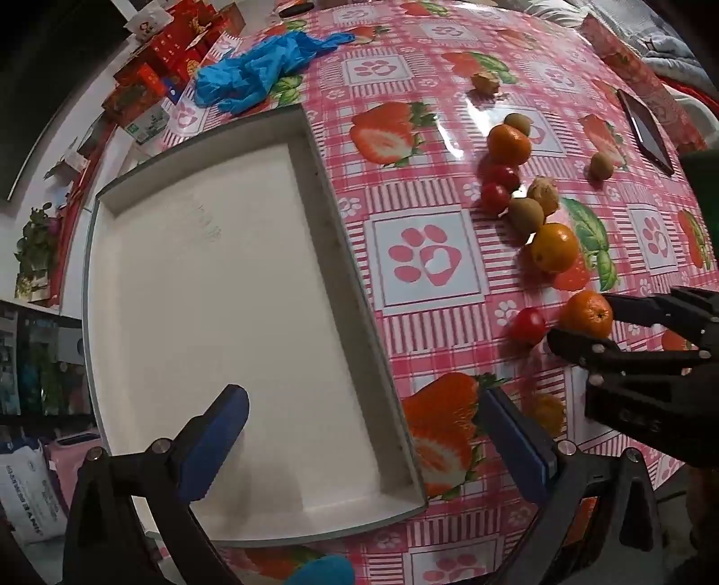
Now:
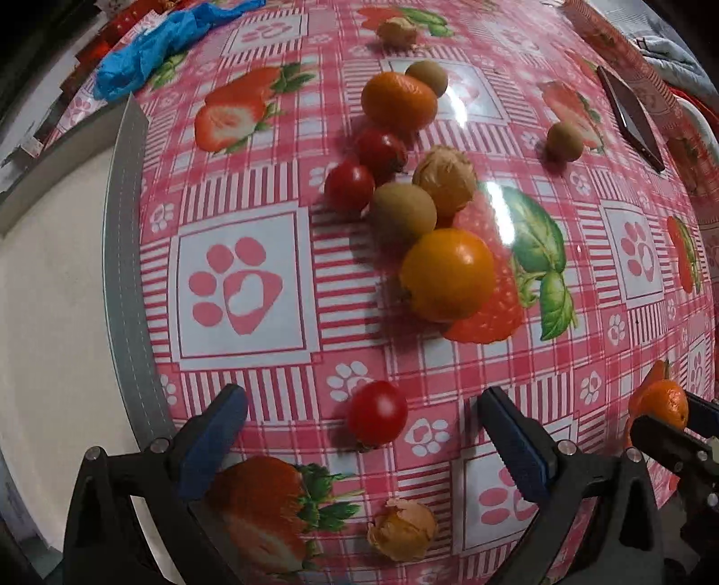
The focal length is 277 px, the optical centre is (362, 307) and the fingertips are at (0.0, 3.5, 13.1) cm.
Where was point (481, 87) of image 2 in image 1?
[545, 128]
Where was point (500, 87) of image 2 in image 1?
[556, 126]
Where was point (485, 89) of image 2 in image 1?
[548, 129]
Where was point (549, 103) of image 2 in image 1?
[588, 135]
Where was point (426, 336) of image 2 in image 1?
[543, 286]
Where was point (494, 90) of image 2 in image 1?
[553, 129]
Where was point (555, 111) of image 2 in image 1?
[592, 141]
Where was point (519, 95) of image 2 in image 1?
[568, 131]
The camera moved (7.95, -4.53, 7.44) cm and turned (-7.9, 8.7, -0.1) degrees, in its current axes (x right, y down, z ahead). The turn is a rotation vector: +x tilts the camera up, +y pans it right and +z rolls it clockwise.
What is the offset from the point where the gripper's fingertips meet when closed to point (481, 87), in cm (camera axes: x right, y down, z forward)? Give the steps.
Same point in image 1: (545, 128)
Lens distortion: too large to triangulate
Depth ≈ 13.6 cm
Right of the camera ≈ 8.4 cm
Down from the camera ≈ -15.5 cm
From the fingertips = (right, down, depth) - fingertips = (8.4, -15.5, 13.6) - (0.0, 3.5, 13.1) = (8.4, -19.0, 0.5) cm
Would the fingertips close on that exact spot? no
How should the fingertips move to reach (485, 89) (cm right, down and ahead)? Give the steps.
Same point in image 1: (548, 129)
Lens distortion: too large to triangulate
Depth ≈ 13.6 cm
Right of the camera ≈ 8.7 cm
Down from the camera ≈ -15.4 cm
From the fingertips = (right, down, depth) - fingertips = (8.7, -15.4, 13.6) - (0.0, 3.5, 13.1) = (8.7, -18.9, 0.5) cm
Would the fingertips close on that exact spot? no
